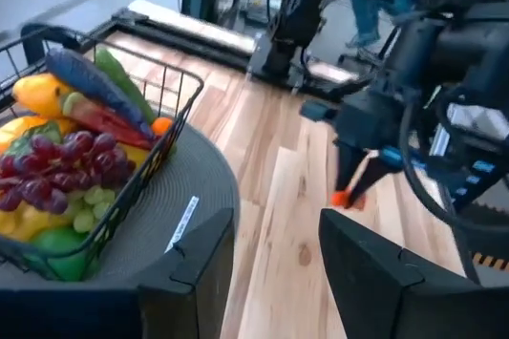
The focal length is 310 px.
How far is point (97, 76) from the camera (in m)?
0.364
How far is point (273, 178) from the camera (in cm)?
49.5
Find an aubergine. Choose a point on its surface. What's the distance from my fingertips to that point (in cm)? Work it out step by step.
Where the fingertips would meet: pixel (283, 224), depth: about 11.0 cm
Aubergine: pixel (71, 67), depth: about 36.2 cm
Forward = object depth - fingertip depth = 36.2 - 11.0 = 25.2 cm
Right of the fingertips: about -22.7 cm
Down from the fingertips: about -14.1 cm
Total distance = sqrt(forward^2 + right^2 + down^2) = sqrt(25.2^2 + (-22.7)^2 + (-14.1)^2) = 36.7 cm
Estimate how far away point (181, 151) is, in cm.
48.1
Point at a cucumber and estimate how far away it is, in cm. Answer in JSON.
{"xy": [109, 65], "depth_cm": 38.9}
